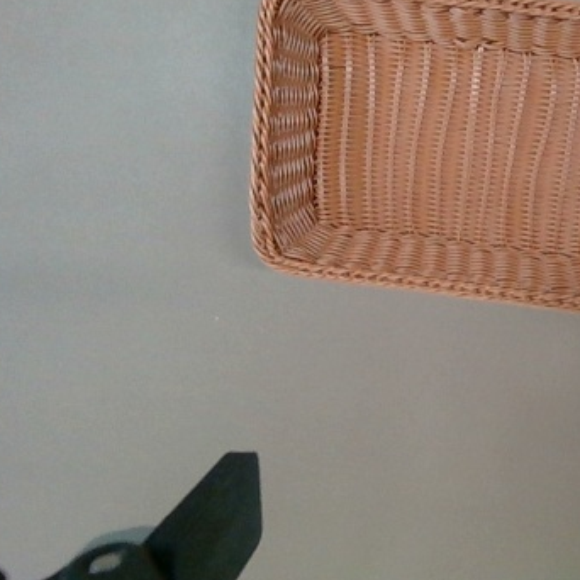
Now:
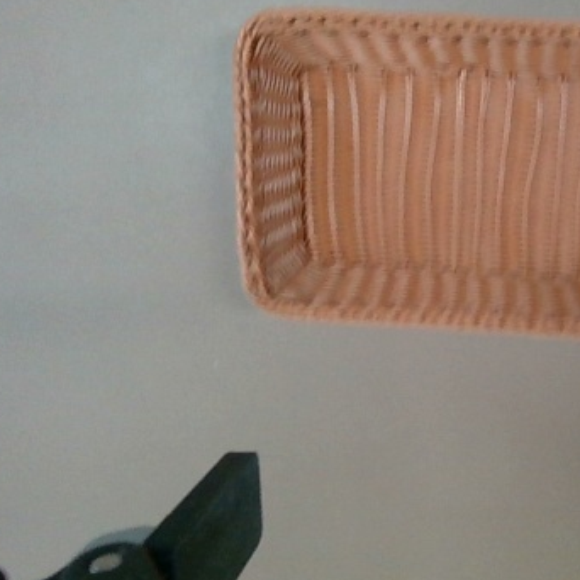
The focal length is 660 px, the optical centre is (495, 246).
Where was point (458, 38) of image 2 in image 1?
[479, 10]
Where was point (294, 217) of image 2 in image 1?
[304, 179]
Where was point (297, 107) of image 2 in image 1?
[316, 70]
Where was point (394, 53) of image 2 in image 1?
[415, 22]
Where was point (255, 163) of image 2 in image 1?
[271, 121]
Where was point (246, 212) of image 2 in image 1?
[259, 168]
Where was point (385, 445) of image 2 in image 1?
[379, 408]
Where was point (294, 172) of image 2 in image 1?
[308, 133]
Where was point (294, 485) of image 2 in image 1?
[287, 442]
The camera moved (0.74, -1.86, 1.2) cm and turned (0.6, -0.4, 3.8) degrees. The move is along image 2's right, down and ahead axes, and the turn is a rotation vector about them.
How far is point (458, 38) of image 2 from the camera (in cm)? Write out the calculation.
Match in image 1: (479, 10)
Lens distortion: small
Corrected for the turn = (479, 10) rotated by (-0.6, 0.4, -3.8) degrees = (468, 19)
Shift in y = 19 - 38 = -19 px
Pixels from centre = 19 - 246 = -227 px
Depth = (focal length * move down - pixels from centre * move ahead) / shift = (660 * (-1.86) - (-227) * 1.2) / (-19) = (-1227.6 - (-272.4)) / (-19) = -955.2 / (-19) = 50.3 cm
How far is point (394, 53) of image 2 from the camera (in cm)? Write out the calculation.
Match in image 1: (415, 22)
Lens distortion: small
Corrected for the turn = (415, 22) rotated by (-0.6, 0.4, -3.8) degrees = (406, 35)
Shift in y = 35 - 53 = -18 px
Pixels from centre = 35 - 246 = -211 px
Depth = (focal length * move down - pixels from centre * move ahead) / shift = (660 * (-1.86) - (-211) * 1.2) / (-18) = (-1227.6 - (-253.2)) / (-18) = -974.4 / (-18) = 54.1 cm
